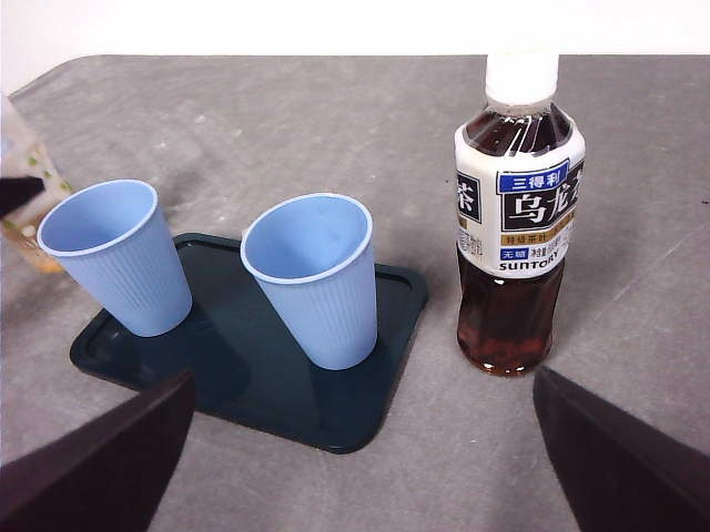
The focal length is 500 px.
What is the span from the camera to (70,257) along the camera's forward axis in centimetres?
33.0

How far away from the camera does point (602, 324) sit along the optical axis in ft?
1.178

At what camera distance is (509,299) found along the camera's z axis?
0.286 meters

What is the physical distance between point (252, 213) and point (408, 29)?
0.367 m

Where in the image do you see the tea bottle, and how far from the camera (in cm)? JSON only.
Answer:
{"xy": [516, 243], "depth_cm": 25.4}

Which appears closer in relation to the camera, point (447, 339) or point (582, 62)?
point (447, 339)

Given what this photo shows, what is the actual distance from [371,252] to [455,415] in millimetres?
122

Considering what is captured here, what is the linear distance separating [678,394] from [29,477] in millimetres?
348

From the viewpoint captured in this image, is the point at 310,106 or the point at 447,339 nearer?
the point at 447,339

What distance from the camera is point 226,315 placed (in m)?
0.413

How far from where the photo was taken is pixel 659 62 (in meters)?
0.594

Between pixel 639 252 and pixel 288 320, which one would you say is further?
pixel 639 252

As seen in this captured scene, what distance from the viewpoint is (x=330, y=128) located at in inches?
23.88

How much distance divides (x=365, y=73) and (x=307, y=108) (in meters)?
0.105

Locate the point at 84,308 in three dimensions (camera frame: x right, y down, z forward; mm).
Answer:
(-249, 39, 448)

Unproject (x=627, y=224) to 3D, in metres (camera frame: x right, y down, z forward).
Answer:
(0.221, -0.034, 0.422)

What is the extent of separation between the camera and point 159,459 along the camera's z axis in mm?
104

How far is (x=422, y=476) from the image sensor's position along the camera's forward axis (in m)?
0.304
